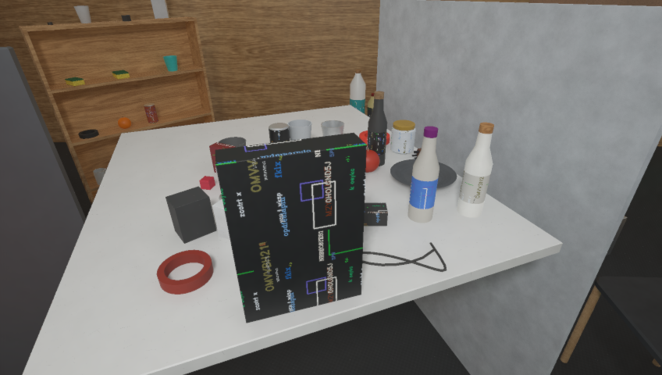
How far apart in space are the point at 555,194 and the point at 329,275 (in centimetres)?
70.2

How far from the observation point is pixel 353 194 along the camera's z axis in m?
0.547

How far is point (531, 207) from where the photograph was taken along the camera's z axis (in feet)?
3.362

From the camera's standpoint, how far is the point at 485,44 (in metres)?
1.070

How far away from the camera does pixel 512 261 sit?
74.8 centimetres

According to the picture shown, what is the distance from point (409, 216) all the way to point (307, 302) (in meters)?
0.368

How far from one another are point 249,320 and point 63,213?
3.154 feet

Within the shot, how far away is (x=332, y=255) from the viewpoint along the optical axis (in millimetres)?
592

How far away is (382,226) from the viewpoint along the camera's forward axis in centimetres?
84.8

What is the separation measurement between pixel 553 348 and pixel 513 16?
37.95 inches

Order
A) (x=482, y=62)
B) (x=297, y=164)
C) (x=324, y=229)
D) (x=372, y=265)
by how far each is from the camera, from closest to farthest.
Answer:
(x=297, y=164), (x=324, y=229), (x=372, y=265), (x=482, y=62)

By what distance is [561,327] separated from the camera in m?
1.003

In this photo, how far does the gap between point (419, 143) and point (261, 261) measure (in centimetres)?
111.1

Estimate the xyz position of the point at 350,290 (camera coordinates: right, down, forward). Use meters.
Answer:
(0.035, 0.188, 0.644)

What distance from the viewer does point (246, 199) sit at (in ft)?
1.627

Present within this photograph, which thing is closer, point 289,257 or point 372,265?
point 289,257

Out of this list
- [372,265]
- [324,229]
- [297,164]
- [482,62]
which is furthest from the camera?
[482,62]

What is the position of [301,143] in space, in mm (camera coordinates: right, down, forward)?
(-43, -65, 518)

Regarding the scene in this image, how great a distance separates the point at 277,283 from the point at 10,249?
1142mm

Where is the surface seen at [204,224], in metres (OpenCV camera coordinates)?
(-0.294, 0.086, 0.815)

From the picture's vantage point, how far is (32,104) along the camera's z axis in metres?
1.017

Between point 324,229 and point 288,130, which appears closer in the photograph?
point 324,229
